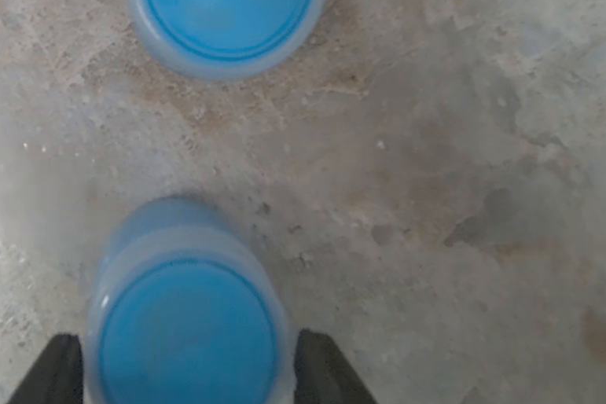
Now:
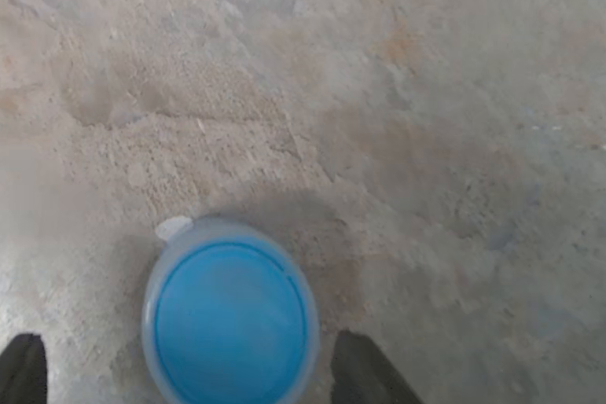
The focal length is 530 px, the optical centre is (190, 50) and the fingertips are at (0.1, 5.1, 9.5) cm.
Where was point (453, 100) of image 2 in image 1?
out of view
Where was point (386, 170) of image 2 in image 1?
out of view
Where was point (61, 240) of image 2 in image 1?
out of view
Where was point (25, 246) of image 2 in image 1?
out of view
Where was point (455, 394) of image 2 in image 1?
[441, 107]
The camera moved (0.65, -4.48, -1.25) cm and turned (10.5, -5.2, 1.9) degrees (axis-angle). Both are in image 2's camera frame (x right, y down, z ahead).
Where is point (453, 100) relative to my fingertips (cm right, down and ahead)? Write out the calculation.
Match in image 1: out of view, so can't triangulate
Depth ≈ 13.9 cm
Right of the camera = (x - centre x) * depth / focal length = (453 - 190) * 13.9 / 530 = 6.9 cm
Down from the camera = (y - centre y) * depth / focal length = (100 - 50) * 13.9 / 530 = 1.3 cm
Offset = (right, down, depth) - fingertips = (6.9, 1.3, 13.9) - (0.1, 5.1, 9.5) = (6.8, -3.8, 4.4) cm
Between the fingers? no
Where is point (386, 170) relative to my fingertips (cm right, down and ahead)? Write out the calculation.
Match in image 1: out of view, so can't triangulate
Depth ≈ 13.6 cm
Right of the camera ≈ 5.1 cm
Down from the camera ≈ 2.9 cm
Offset = (right, down, depth) - fingertips = (5.1, 2.9, 13.6) - (0.1, 5.1, 9.5) = (5.0, -2.2, 4.1) cm
Between the fingers? no
